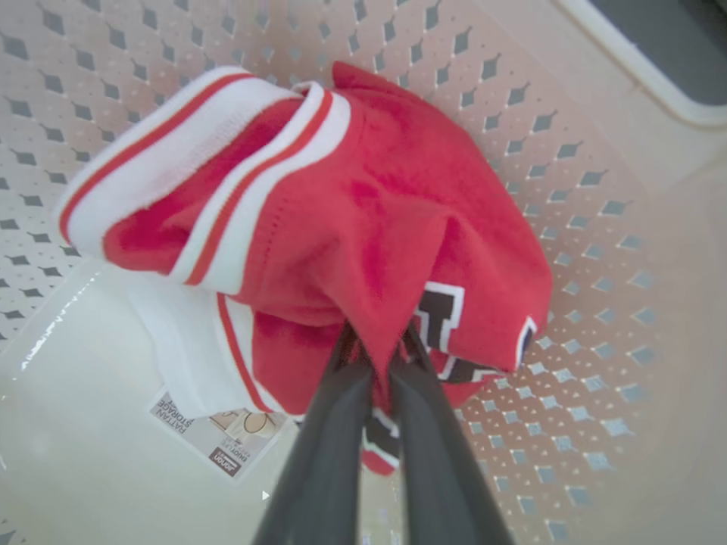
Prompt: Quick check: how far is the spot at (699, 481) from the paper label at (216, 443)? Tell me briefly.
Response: approx 7.8 inches

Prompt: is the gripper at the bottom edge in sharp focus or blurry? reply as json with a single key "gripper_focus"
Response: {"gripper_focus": "blurry"}

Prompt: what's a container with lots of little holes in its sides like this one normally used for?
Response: it's normally used for storing or carrying things like laundry.

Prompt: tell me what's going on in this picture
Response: a dark gripper is pinching a red piece of fabric with white stripes and black and white markings inside a pale plastic basket with a patterned wall of holes.

